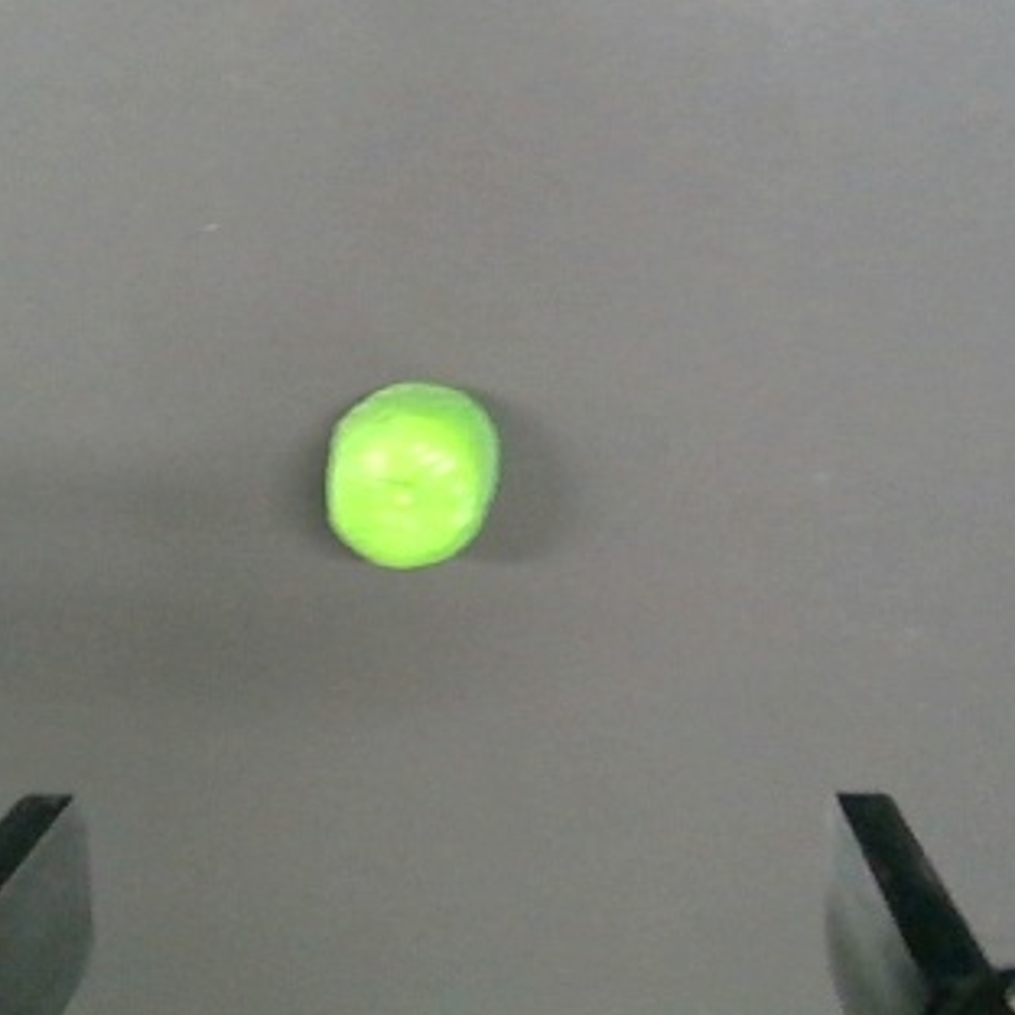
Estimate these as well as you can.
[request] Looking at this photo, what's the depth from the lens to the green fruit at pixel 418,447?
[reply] 51.2 cm
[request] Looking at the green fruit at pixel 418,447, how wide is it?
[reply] 7.0 cm
